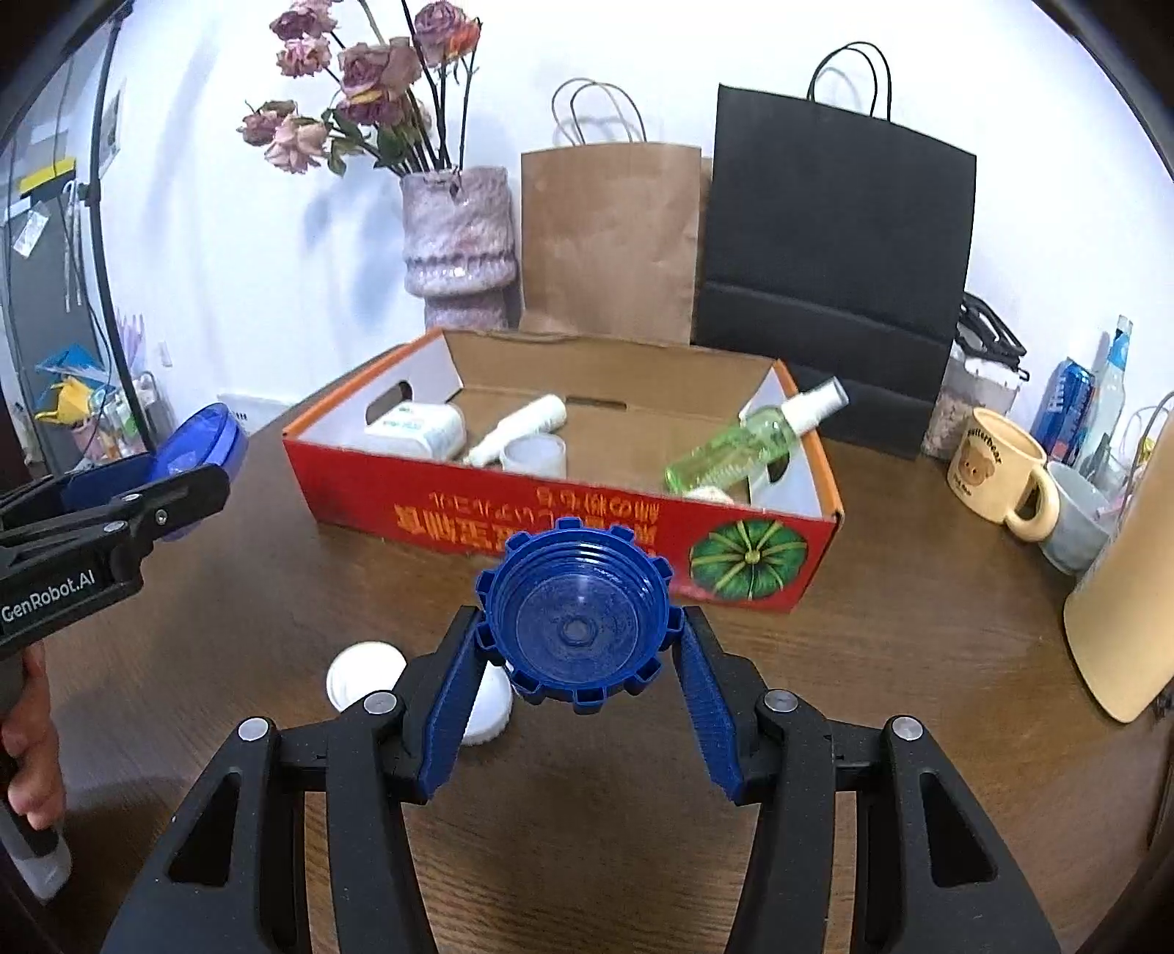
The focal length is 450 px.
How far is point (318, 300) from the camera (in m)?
0.634
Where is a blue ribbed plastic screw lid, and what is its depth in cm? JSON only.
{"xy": [580, 617], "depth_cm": 11.7}
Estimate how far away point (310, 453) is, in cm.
23.7
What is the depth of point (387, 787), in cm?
5.4
